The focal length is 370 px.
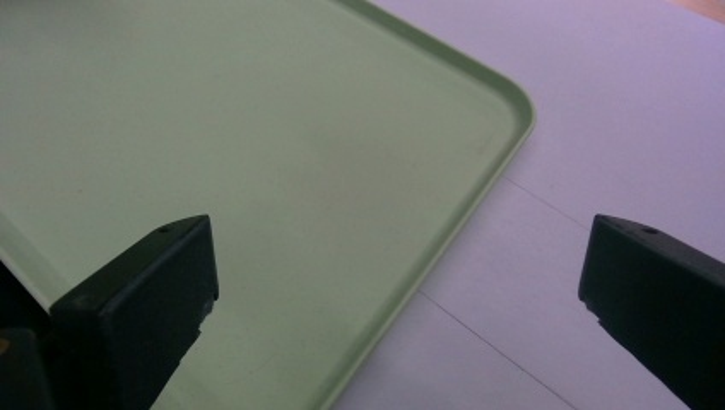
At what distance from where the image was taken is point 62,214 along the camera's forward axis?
0.602ft

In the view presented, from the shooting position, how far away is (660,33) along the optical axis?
11.97 inches

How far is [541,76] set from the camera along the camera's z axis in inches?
10.47

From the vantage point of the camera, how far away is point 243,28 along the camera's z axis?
10.46 inches

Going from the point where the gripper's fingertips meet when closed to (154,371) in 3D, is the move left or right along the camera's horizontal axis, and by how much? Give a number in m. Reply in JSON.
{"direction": "left", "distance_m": 0.045}

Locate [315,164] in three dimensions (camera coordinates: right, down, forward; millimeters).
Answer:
(-26, -23, 212)

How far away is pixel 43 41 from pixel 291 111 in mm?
172

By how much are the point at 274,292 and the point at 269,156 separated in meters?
0.080

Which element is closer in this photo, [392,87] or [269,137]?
[269,137]

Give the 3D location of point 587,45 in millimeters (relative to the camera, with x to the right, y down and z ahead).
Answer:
(176, -125, 288)

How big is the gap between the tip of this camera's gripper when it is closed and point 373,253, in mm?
79

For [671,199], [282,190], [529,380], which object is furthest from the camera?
[671,199]

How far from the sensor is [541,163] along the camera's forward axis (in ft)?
0.744

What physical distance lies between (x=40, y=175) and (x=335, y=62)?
18.2 cm

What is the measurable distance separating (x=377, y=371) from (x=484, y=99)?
18.1 centimetres

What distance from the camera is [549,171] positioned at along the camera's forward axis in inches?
8.82

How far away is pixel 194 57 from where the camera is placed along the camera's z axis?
24.7cm

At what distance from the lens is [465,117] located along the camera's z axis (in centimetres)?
23.7

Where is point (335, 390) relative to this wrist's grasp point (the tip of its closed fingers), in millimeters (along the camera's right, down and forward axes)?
(-19, 69, 37)

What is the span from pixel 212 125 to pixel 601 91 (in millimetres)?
265

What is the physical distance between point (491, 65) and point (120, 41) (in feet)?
0.842

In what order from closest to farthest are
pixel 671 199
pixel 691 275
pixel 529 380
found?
pixel 691 275, pixel 529 380, pixel 671 199

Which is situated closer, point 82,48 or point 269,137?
point 269,137

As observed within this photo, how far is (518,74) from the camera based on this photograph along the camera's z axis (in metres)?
0.264

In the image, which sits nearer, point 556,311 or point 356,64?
point 556,311

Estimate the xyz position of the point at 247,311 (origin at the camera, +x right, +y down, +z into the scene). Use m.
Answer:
(-0.052, 0.049, 0.170)

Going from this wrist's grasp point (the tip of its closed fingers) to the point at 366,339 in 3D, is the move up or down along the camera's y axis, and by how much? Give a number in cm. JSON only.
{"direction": "down", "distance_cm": 5.3}
